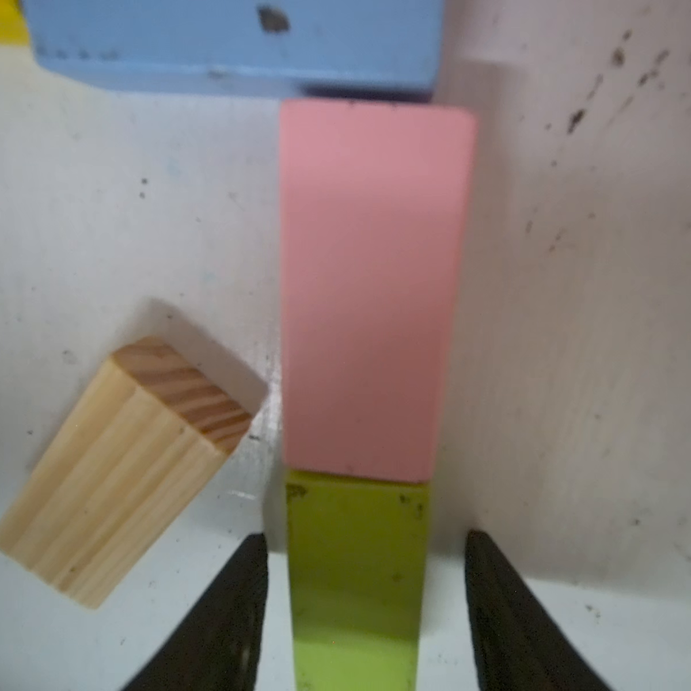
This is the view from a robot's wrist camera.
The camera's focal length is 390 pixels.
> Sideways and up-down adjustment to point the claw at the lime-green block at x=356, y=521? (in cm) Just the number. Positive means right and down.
-0.1, -2.3
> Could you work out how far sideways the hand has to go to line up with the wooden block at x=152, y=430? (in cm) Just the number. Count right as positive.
-4.3
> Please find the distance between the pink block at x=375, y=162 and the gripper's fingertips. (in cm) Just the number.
8.4
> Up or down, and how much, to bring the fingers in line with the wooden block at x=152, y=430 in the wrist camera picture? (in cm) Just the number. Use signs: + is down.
-3.7
